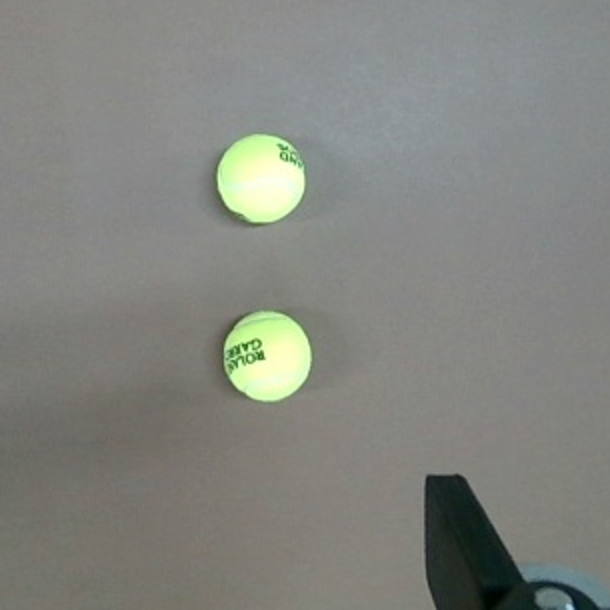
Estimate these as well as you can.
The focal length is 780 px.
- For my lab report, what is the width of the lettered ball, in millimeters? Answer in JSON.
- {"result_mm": 67}
